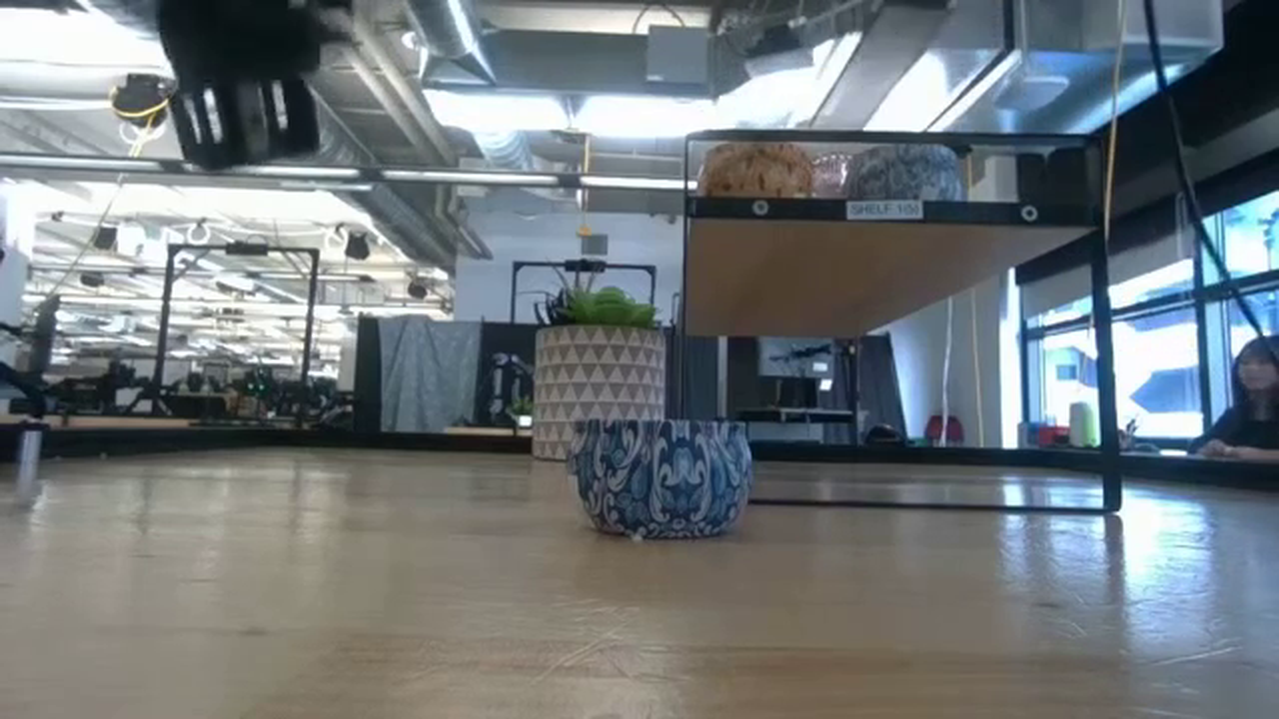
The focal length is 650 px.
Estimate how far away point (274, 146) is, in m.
0.30
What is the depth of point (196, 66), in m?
0.25
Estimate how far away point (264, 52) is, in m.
0.27
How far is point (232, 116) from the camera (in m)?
0.29
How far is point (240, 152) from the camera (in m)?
0.29
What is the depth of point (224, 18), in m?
0.23
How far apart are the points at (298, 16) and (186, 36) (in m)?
0.05
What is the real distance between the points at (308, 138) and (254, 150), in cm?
2.7
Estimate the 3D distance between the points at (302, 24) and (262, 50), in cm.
6.0
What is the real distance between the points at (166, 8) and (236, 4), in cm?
2.3
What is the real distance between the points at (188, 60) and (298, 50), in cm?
4.3
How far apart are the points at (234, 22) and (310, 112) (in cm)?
8.3
